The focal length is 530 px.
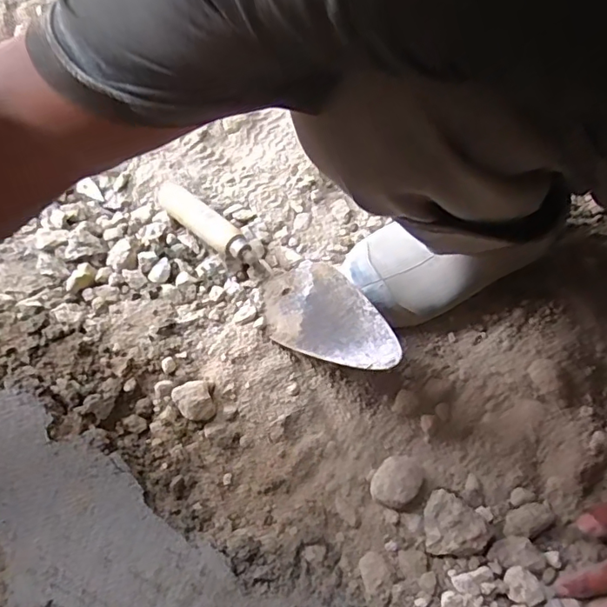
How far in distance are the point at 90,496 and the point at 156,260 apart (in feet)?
0.785

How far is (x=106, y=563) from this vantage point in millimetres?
383

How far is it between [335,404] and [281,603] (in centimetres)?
17.2

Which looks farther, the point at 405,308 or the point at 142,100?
the point at 405,308

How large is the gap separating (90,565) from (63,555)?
0.83 inches

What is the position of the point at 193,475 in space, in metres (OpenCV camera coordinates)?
(-0.091, 0.142, 0.440)

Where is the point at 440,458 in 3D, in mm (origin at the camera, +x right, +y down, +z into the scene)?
(124, 140, 481)

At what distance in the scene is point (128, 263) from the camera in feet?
1.809

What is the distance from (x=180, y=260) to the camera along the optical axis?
1.867 ft

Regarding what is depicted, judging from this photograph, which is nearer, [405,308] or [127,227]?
[405,308]

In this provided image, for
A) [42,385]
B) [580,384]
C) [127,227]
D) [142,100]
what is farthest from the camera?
[127,227]

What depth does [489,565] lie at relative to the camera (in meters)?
0.417

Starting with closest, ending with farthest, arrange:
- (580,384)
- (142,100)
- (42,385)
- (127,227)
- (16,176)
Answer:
(142,100) < (16,176) < (42,385) < (580,384) < (127,227)

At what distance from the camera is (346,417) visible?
0.489 m

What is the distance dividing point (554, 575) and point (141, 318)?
0.416m

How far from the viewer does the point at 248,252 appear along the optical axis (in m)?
0.531

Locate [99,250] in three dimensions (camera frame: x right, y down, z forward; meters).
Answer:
(-0.216, -0.056, 0.566)

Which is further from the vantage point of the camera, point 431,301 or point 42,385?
point 431,301

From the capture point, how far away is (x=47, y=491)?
1.319 feet

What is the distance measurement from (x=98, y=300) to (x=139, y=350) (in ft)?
0.231

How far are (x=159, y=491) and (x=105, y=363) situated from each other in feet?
0.433

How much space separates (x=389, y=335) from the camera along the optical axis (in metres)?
0.457

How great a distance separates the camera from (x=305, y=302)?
1.700 feet
